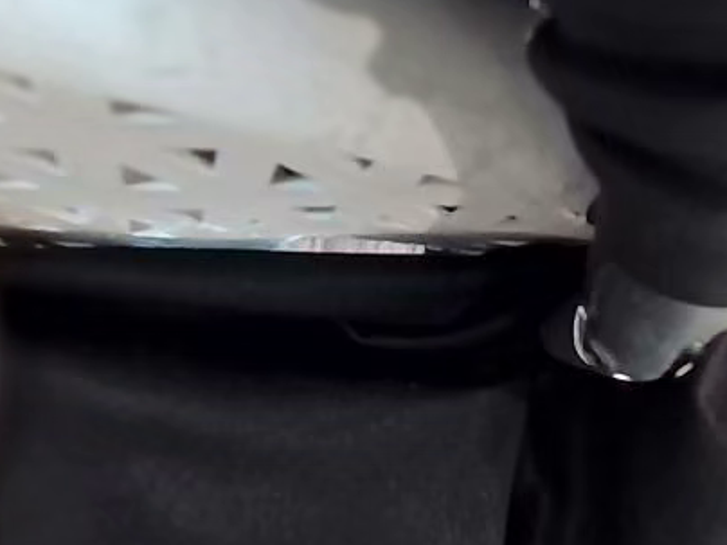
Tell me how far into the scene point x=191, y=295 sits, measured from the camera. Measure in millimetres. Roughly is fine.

121 mm

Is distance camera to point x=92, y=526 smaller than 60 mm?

No

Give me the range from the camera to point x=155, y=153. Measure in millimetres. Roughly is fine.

76 mm

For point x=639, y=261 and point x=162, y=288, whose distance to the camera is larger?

Point x=162, y=288

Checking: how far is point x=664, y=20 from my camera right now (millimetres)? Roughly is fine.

43 mm

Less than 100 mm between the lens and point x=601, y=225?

Yes

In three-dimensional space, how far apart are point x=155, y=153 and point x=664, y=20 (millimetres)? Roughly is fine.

62 mm

